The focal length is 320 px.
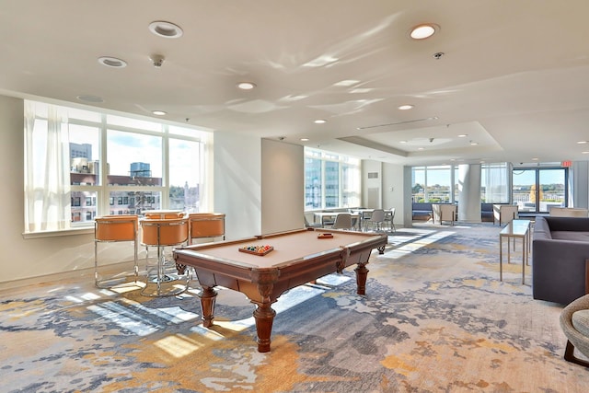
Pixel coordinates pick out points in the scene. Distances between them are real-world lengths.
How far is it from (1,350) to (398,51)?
400cm

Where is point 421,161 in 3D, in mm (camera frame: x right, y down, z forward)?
(4542, -1246, 11242)

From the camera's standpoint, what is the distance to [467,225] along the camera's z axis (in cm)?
1185

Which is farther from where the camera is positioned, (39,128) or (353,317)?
(39,128)

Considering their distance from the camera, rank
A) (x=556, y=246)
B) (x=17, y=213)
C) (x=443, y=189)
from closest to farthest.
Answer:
(x=556, y=246)
(x=17, y=213)
(x=443, y=189)

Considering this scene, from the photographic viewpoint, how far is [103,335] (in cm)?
281

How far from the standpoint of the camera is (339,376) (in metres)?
2.17

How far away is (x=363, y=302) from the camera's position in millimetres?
3613

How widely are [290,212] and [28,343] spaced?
504 centimetres

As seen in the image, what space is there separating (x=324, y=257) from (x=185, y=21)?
6.83ft

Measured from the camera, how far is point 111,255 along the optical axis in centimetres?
523

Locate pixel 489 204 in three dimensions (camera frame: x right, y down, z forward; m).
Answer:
(8.57, 0.36, 13.89)

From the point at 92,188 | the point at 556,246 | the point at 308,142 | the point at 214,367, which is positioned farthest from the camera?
the point at 308,142

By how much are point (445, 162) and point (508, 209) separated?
113 inches

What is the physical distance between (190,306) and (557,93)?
15.5 feet

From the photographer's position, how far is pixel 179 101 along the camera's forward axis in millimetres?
3893

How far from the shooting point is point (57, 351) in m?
2.53

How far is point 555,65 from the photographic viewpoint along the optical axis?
275 centimetres

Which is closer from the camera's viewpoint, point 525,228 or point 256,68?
point 256,68

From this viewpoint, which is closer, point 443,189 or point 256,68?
point 256,68

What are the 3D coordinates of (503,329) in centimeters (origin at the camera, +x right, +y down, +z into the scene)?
(194, 123, 292)

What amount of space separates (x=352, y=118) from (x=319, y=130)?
95 centimetres

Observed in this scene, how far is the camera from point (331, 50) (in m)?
2.52
